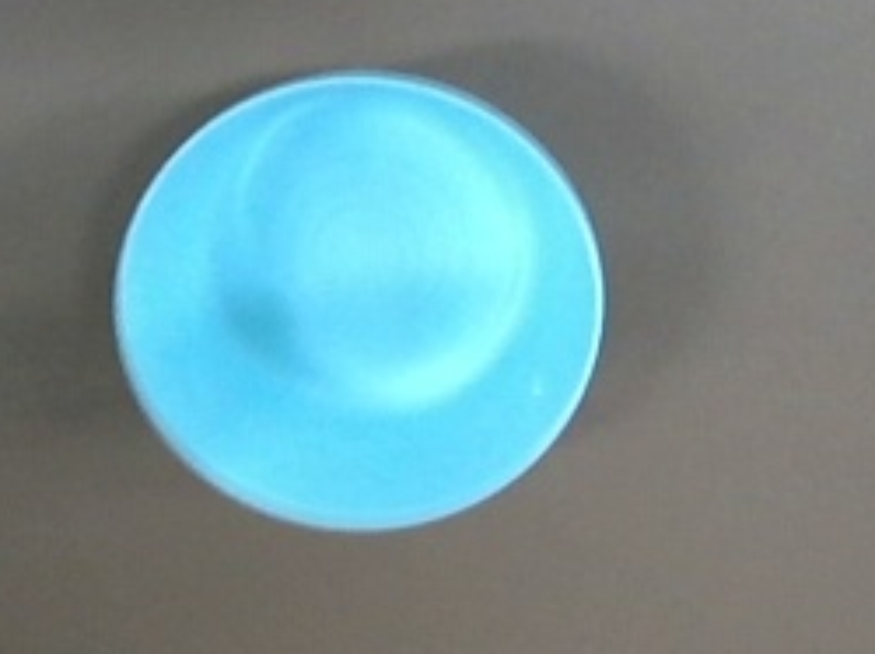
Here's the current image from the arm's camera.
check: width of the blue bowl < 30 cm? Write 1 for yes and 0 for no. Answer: 1
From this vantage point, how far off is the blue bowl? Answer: Around 38.0 cm
